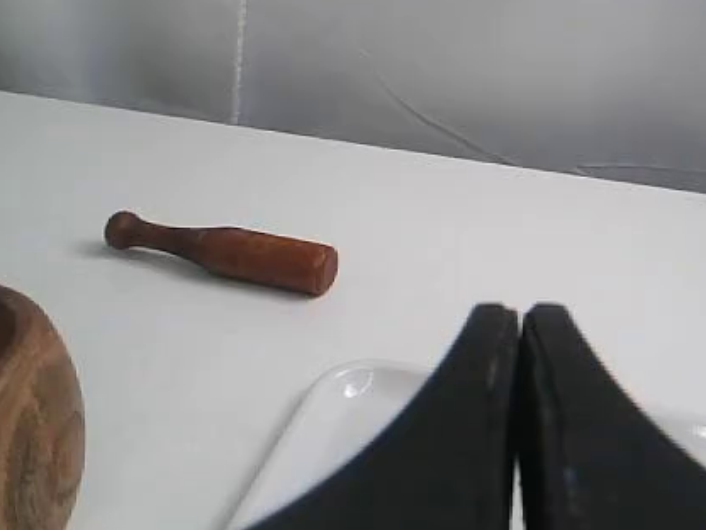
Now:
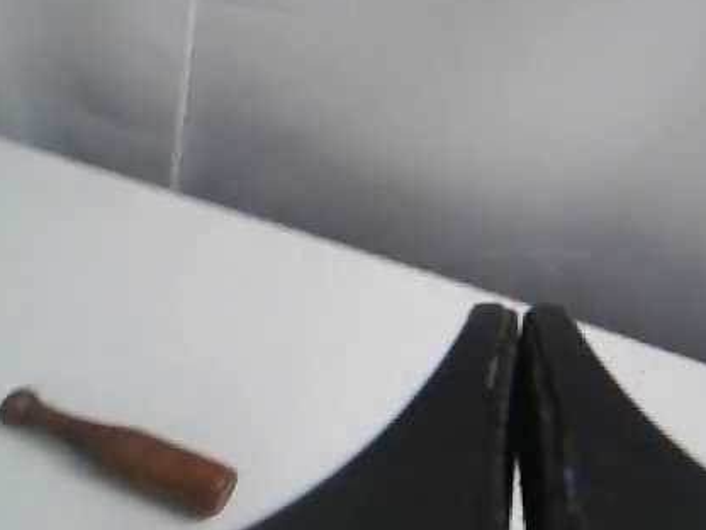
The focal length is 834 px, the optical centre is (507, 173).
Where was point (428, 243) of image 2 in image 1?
[474, 159]
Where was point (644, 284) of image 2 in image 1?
[686, 156]
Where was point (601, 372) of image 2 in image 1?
on the gripper
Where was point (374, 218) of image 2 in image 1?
[419, 142]
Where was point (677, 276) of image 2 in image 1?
out of view
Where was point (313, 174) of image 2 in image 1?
[357, 105]
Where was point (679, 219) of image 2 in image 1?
out of view
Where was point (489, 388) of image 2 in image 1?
on the gripper
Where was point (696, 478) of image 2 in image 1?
on the gripper
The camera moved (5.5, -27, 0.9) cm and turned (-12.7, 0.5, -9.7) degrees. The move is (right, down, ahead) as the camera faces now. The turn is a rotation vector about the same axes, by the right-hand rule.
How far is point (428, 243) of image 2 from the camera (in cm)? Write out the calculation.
Match in image 1: (474, 159)
Lens distortion: small
Without the rotation = (474, 159) rotated by (12.7, -0.5, 9.7) degrees = (485, -35)
Shift in y = -35 − 243 = -278 px
Pixels from centre = -35 − 173 = -208 px
Depth = (focal length × move down − pixels from centre × move ahead) ÷ shift = (834 × (-27) − (-208) × 0.9) ÷ (-278) = (-22518 − (-187.2)) ÷ (-278) = -22330.8 ÷ (-278) = 80.3 cm
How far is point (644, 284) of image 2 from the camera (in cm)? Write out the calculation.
Match in image 1: (686, 156)
Lens distortion: small
Without the rotation = (686, 156) rotated by (12.7, -0.5, 9.7) degrees = (699, -1)
Shift in y = -1 − 284 = -285 px
Pixels from centre = -1 − 173 = -174 px
Depth = (focal length × move down − pixels from centre × move ahead) ÷ shift = (834 × (-27) − (-174) × 0.9) ÷ (-285) = (-22518 − (-156.6)) ÷ (-285) = -22361.4 ÷ (-285) = 78.5 cm
